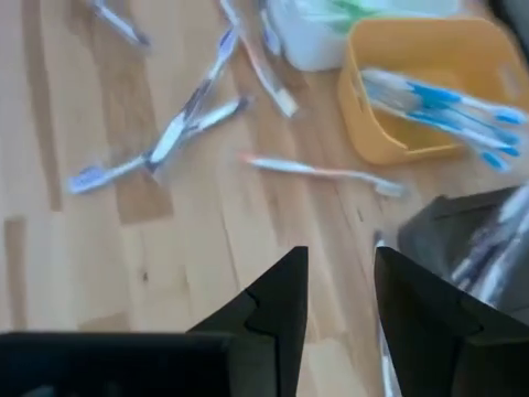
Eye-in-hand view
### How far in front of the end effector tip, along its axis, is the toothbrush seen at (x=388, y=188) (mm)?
Roughly 269 mm.

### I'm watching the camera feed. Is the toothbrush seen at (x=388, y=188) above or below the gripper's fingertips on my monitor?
The toothbrush seen at (x=388, y=188) appears above the gripper's fingertips in the picture.

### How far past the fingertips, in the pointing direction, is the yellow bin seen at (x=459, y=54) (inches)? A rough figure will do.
15 in along the approach axis.

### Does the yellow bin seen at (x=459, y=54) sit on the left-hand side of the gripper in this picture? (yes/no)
no

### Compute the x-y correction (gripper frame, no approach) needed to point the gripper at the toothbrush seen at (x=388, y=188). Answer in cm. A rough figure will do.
The gripper should go 7 cm right and 7 cm down.

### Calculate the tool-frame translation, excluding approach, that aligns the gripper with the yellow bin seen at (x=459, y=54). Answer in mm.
You'd move 174 mm right and 69 mm up.

